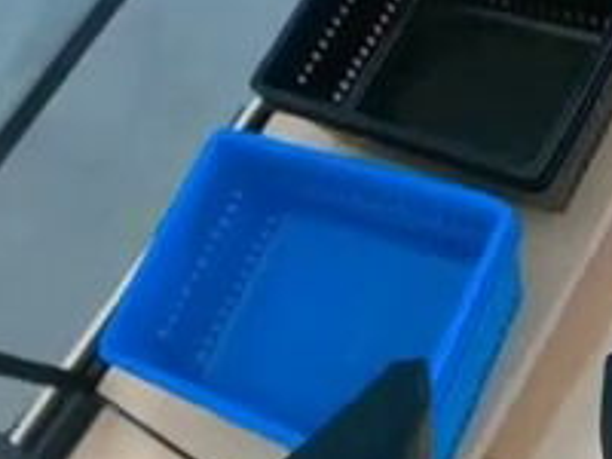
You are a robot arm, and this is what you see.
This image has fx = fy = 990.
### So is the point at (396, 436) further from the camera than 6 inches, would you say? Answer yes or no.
no

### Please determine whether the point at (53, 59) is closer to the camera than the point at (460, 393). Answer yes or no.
no

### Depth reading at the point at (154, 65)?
Looks like 79.9 inches.

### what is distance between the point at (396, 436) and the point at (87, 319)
approx 69.9 inches

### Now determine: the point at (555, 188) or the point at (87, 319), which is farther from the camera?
The point at (87, 319) is further away.

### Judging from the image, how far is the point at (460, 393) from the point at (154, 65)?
It comes to 67.8 inches.

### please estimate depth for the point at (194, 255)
18.2 inches.

